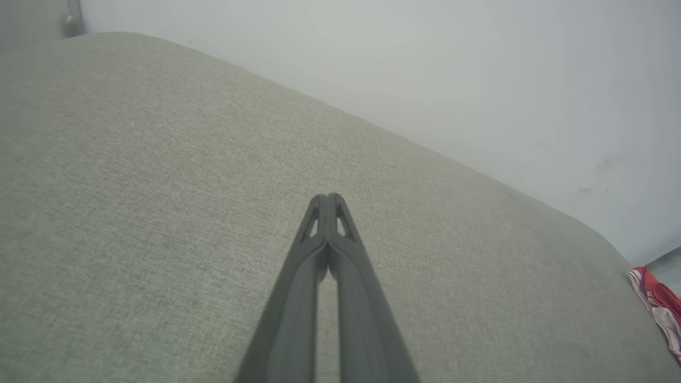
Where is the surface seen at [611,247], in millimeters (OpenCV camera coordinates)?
(591, 138, 536)

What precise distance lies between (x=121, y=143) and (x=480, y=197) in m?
0.458

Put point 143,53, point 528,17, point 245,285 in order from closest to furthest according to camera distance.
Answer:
point 245,285
point 143,53
point 528,17

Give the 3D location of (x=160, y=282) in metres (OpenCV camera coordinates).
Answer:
(-0.115, 0.063, 0.161)

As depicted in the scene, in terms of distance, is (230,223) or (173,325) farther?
(230,223)

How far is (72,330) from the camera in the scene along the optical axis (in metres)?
0.131

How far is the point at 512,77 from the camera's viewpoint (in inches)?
22.57

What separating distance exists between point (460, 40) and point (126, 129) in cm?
60.3

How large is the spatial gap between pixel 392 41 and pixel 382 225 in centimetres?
46.0

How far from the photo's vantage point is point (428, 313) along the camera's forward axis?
0.720 feet

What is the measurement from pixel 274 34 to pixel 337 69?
0.519 feet

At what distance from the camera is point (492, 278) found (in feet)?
0.908

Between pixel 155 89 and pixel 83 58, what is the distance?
0.103 metres

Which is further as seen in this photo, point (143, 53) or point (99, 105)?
point (143, 53)

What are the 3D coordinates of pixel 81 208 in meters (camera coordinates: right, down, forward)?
(-0.180, 0.017, 0.171)

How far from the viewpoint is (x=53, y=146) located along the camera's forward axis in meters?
0.192

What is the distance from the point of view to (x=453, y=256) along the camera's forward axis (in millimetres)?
278

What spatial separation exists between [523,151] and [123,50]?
857 millimetres

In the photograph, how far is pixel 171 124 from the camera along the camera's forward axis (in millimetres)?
258

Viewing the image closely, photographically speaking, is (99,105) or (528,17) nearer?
(99,105)

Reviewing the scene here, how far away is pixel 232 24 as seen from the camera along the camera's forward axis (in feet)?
1.868

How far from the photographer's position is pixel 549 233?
422mm

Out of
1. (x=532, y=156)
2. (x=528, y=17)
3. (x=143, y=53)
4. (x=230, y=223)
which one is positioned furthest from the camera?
(x=532, y=156)
